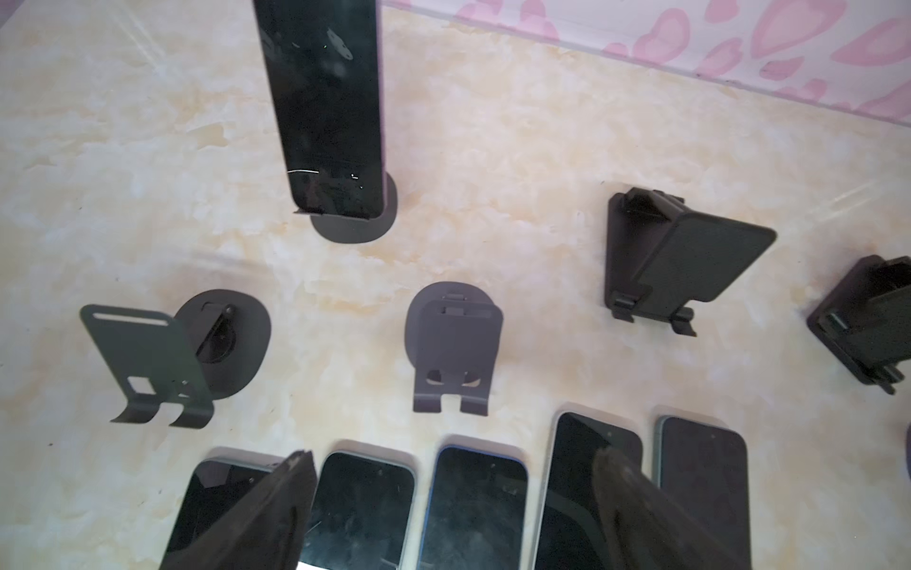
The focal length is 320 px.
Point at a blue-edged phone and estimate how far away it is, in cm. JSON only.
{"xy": [476, 505], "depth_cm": 23.1}
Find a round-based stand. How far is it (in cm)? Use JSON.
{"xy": [232, 351], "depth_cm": 25.9}
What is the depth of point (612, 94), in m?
0.37
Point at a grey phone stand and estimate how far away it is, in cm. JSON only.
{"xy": [453, 321], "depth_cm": 21.7}
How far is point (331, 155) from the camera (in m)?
0.22
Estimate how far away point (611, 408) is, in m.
0.27
